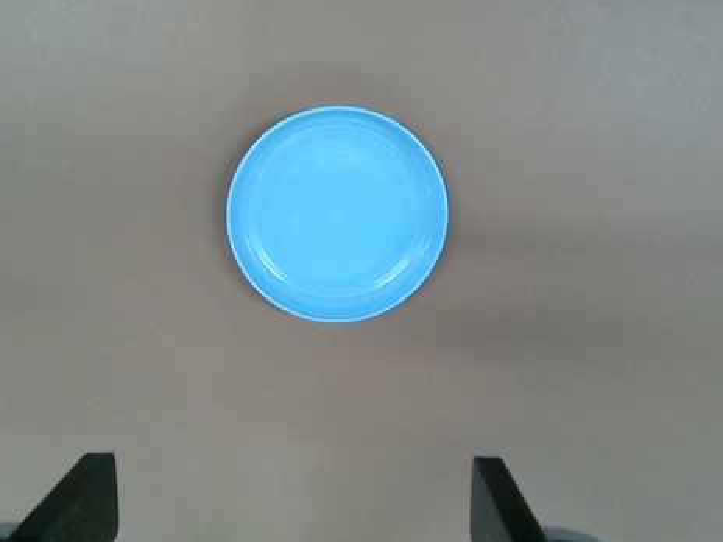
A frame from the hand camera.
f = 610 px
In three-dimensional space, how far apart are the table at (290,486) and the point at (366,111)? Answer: 395 millimeters
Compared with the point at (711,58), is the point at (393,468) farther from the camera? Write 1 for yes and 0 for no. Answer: 1
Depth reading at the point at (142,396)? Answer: 598 millimeters
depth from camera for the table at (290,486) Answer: 642 millimeters
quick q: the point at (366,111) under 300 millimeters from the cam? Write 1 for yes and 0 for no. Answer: 0
